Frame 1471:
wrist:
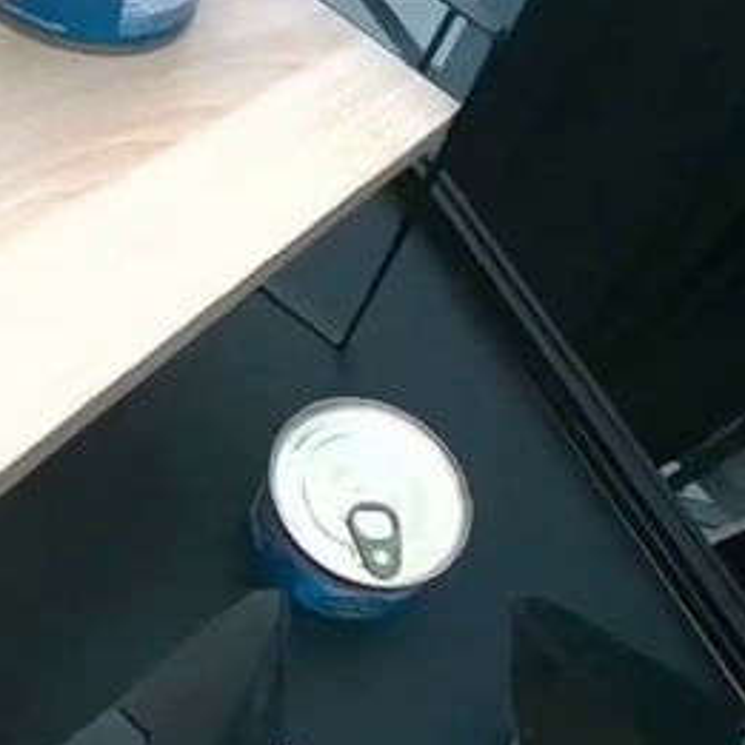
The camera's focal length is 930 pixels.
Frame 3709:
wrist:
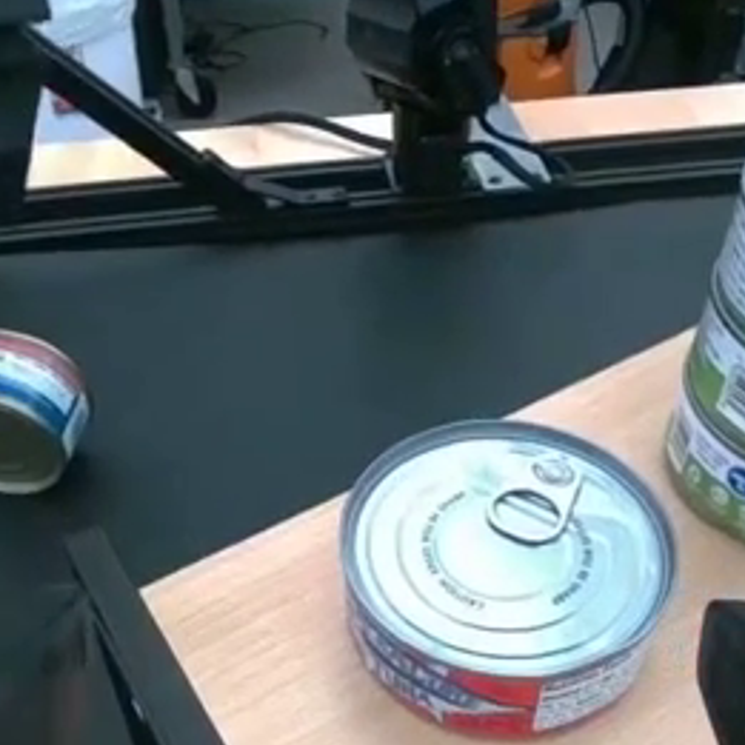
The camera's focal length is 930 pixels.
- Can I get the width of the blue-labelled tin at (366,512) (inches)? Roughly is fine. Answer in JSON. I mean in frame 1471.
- {"answer_in": 3}
